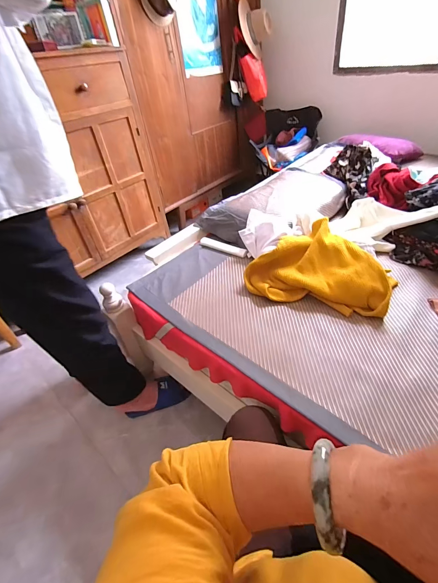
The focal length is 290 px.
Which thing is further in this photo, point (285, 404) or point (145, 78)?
point (145, 78)

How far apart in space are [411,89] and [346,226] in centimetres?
108.6

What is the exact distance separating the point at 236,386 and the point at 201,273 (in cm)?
41.4

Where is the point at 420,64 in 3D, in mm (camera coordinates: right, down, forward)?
(1061, -1197, 1365)

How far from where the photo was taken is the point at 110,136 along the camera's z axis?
1389mm

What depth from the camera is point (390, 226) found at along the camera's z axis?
38.23 inches

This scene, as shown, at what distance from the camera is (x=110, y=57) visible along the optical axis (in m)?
1.20

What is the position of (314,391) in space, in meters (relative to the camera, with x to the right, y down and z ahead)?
(0.251, 0.257, 0.758)

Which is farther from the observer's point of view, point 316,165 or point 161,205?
point 161,205

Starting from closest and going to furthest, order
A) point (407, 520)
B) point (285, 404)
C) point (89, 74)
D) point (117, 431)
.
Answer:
point (407, 520), point (285, 404), point (117, 431), point (89, 74)

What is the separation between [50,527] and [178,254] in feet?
2.97

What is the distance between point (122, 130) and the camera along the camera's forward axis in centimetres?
141.5

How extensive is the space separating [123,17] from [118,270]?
4.145 ft

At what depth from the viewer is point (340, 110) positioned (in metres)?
1.74

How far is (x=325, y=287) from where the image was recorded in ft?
2.68

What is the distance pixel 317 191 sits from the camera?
1.16m

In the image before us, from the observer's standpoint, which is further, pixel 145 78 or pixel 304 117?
pixel 304 117

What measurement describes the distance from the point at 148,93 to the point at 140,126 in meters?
0.17

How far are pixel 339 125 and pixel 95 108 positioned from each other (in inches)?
58.47

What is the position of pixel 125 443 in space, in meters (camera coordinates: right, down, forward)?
(-0.316, 0.511, 1.040)

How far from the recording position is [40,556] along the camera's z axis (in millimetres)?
833

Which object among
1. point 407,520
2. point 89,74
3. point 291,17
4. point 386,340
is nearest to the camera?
point 407,520

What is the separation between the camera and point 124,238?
1.71m
